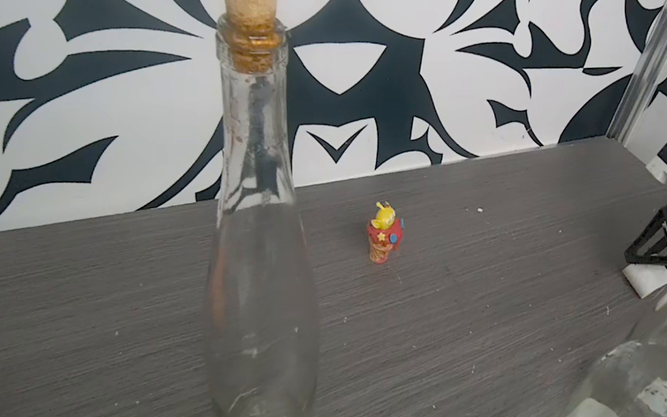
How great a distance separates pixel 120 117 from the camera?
1.865 ft

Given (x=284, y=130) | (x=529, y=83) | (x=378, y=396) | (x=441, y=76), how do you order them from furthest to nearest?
1. (x=529, y=83)
2. (x=441, y=76)
3. (x=378, y=396)
4. (x=284, y=130)

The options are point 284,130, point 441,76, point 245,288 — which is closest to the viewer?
point 284,130

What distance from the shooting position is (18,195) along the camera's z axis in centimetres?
58.4

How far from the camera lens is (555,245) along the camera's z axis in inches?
24.04

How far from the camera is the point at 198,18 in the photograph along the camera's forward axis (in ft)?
1.754

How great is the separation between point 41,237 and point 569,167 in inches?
28.49

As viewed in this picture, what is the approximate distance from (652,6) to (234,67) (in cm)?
82.3

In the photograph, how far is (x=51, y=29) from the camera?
1.656 feet

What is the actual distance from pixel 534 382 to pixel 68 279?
470 millimetres

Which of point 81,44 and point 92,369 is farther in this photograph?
point 81,44

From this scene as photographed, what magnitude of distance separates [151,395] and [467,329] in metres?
0.298

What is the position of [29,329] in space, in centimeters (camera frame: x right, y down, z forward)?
(-25.5, 10.0, 49.2)

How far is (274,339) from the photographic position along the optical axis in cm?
30.6

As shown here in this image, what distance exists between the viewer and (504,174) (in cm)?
72.6

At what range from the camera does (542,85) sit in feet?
2.430

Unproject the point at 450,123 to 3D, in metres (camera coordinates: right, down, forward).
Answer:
(0.185, -0.124, 0.721)

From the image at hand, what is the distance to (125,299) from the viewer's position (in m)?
0.520

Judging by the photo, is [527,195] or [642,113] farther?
[642,113]

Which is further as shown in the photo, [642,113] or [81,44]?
[642,113]

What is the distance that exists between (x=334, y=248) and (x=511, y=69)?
385 mm

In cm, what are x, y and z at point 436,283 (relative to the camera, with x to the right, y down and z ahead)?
(12.5, 8.1, 54.9)

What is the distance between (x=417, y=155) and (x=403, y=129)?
0.178 feet
